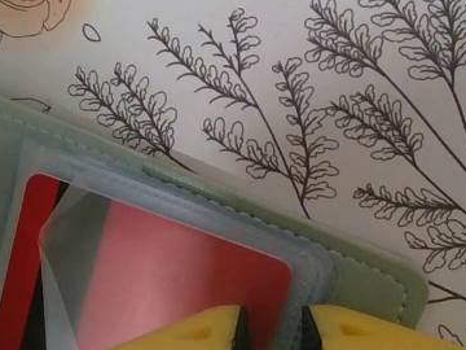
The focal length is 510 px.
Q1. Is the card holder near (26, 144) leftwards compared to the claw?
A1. yes

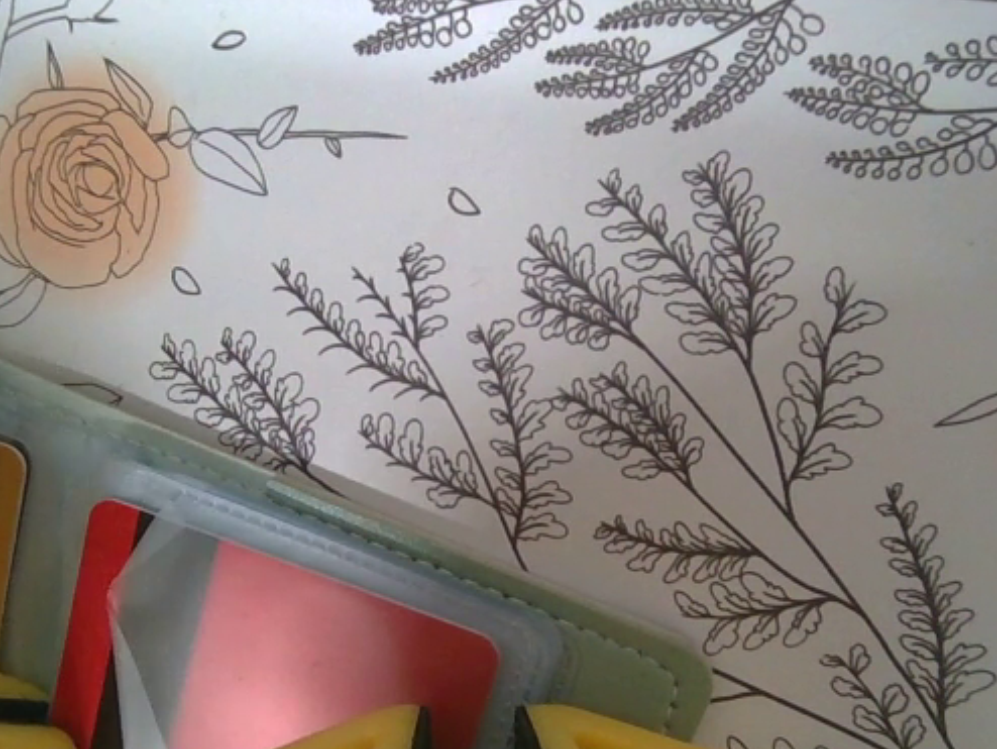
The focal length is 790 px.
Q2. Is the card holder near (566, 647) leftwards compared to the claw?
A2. no

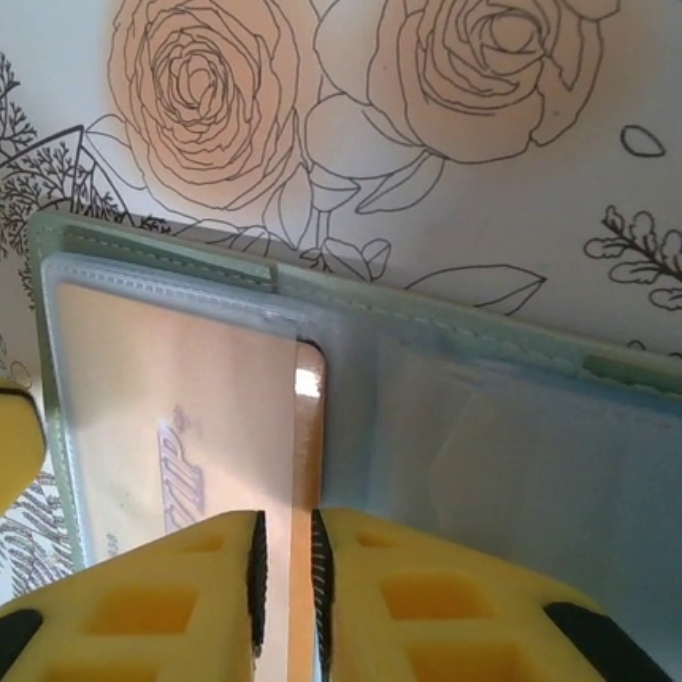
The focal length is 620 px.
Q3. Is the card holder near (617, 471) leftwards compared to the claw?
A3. no

